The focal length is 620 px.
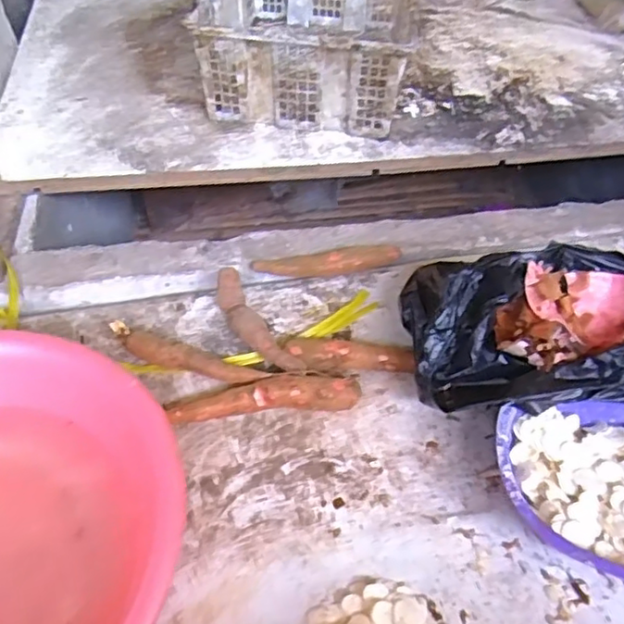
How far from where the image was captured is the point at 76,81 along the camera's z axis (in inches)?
43.92

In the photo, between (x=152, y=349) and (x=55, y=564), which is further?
(x=152, y=349)

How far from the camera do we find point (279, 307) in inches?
31.73

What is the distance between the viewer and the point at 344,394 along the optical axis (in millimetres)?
675

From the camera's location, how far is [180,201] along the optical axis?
1.701 metres

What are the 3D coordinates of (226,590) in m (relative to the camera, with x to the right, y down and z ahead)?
(-0.077, 0.249, 0.555)

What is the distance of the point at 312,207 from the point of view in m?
1.804

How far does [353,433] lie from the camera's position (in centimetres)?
67.5

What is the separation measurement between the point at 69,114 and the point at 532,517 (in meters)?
0.920

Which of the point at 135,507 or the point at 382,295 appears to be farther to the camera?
the point at 382,295

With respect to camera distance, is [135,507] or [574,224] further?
[574,224]

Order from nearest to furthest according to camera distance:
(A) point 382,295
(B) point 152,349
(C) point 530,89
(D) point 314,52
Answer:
(B) point 152,349
(A) point 382,295
(D) point 314,52
(C) point 530,89

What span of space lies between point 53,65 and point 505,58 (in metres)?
0.868

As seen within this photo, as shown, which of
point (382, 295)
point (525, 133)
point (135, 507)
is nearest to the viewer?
point (135, 507)

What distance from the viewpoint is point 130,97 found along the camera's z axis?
1082 millimetres

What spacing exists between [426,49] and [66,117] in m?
0.703

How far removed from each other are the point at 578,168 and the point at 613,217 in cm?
80.0

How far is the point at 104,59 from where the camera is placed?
1.183 meters

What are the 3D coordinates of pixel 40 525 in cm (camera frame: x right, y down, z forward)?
(-26.2, 20.5, 59.8)

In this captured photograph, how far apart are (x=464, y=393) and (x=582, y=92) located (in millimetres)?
754

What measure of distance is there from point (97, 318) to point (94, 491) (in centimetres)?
26.5

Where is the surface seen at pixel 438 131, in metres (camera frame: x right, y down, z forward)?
(0.213, -0.303, 1.044)

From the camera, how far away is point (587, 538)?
54.8cm
